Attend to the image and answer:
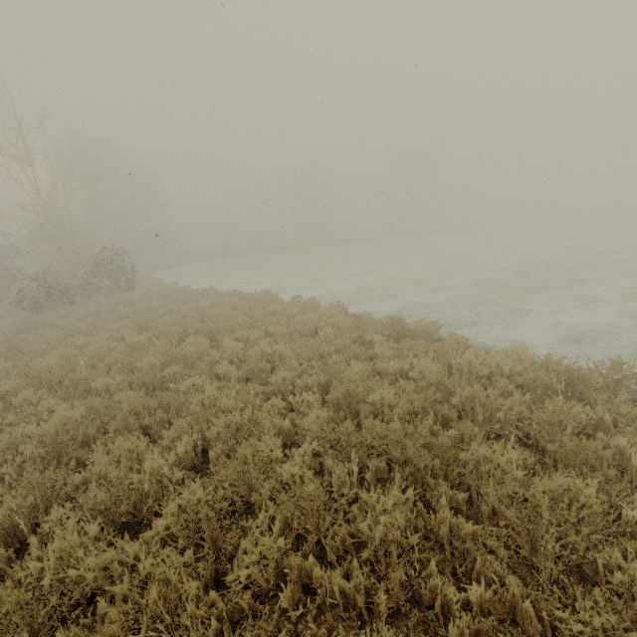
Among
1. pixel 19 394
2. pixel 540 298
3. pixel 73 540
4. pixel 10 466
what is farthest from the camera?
pixel 540 298

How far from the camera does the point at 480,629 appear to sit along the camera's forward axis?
2.34m

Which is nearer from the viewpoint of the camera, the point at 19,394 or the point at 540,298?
the point at 19,394

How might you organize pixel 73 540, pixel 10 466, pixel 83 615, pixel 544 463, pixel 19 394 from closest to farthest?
pixel 83 615, pixel 73 540, pixel 544 463, pixel 10 466, pixel 19 394

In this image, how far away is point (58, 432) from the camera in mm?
4938

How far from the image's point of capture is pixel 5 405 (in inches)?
270

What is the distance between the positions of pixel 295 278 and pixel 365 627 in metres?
22.8

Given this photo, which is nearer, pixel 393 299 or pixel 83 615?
pixel 83 615

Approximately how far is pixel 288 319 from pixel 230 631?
8.98 m

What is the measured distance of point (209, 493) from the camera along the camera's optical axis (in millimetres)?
3602

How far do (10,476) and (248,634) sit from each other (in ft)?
14.4

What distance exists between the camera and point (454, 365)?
20.0 ft

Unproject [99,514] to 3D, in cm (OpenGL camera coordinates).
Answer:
(-250, -223, -363)

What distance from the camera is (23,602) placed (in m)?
2.60

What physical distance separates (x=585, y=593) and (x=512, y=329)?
6.98m

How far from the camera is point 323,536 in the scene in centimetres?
334

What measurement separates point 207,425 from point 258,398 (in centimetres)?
112

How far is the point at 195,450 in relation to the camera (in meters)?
4.93

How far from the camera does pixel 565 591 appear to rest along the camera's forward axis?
2646 mm

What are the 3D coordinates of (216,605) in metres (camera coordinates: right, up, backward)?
(-0.82, -2.30, -2.55)

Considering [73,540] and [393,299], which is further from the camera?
[393,299]
